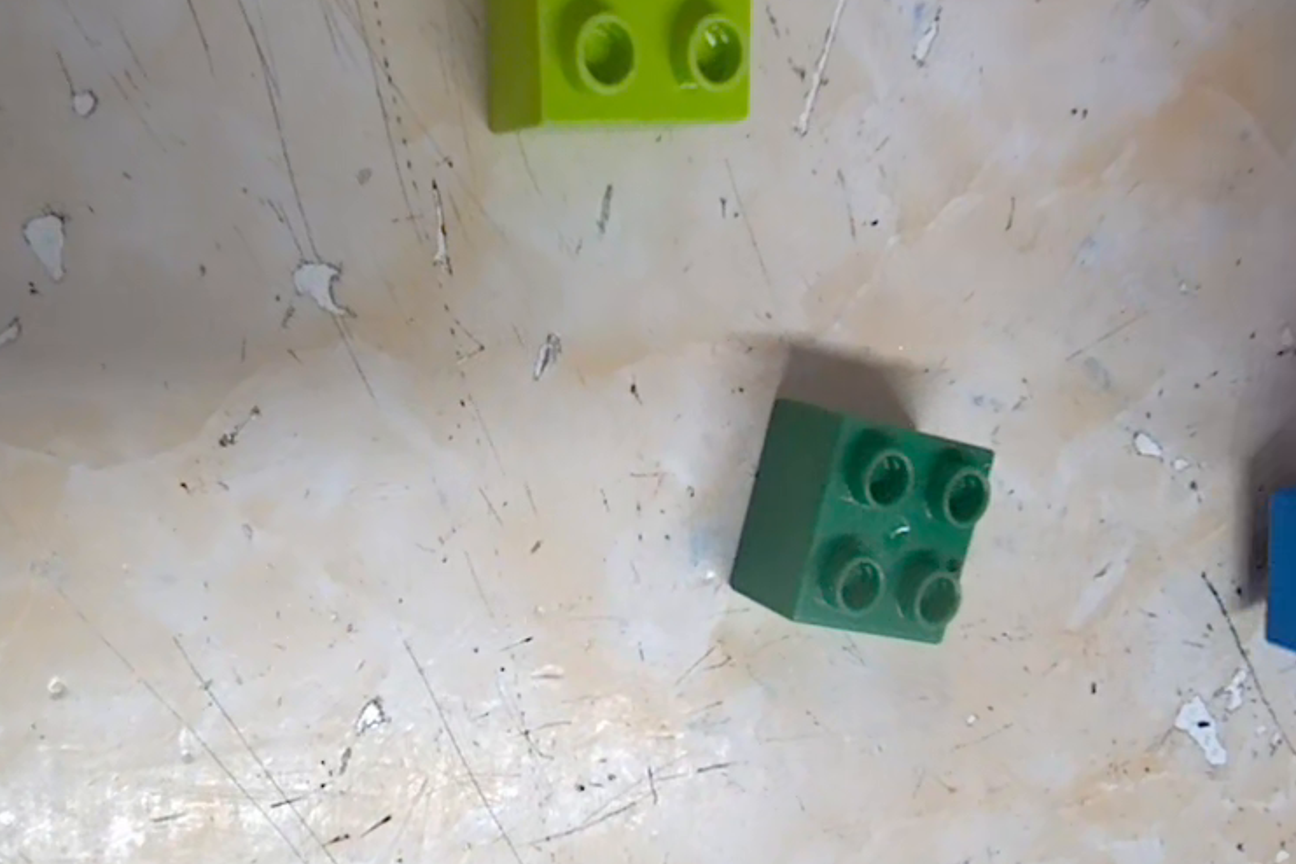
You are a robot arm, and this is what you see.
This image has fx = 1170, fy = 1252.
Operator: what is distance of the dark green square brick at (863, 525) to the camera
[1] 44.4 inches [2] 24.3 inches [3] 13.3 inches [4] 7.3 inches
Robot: 4
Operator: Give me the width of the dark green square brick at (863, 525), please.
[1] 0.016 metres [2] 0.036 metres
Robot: 2
